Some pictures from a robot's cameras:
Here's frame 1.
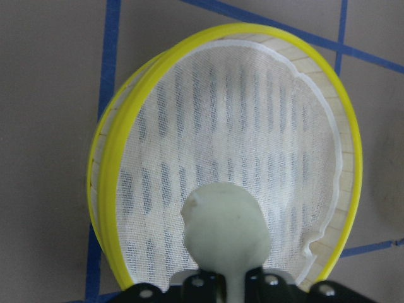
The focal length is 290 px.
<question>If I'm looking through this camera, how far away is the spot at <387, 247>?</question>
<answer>16.0 inches</answer>
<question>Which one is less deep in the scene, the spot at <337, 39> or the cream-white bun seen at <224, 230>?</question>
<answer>The cream-white bun seen at <224, 230></answer>
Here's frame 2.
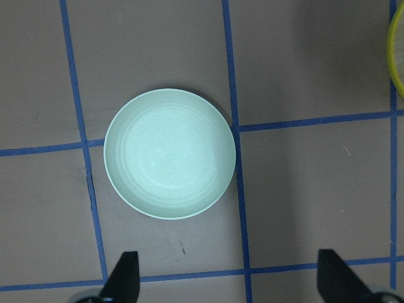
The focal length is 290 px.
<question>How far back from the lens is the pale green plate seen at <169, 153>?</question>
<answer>18.4 inches</answer>
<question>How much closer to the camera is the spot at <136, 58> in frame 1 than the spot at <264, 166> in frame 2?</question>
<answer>9.9 inches</answer>
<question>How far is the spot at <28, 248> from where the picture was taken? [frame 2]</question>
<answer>19.7 inches</answer>
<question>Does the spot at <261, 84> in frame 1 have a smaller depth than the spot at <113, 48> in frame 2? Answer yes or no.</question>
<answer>Yes</answer>
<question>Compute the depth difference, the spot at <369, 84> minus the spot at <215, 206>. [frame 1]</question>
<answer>8.1 inches</answer>
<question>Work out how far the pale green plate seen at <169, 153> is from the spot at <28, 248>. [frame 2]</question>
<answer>11.8 inches</answer>
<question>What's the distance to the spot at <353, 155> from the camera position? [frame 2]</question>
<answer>18.2 inches</answer>
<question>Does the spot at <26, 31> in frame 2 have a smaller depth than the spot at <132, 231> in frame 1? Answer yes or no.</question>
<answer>No</answer>
